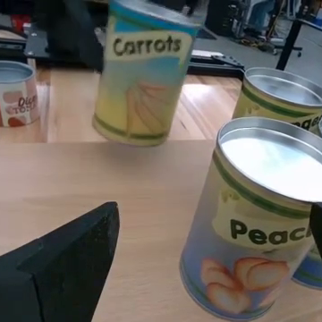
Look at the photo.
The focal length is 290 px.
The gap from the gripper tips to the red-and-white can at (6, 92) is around 31.9 centimetres.
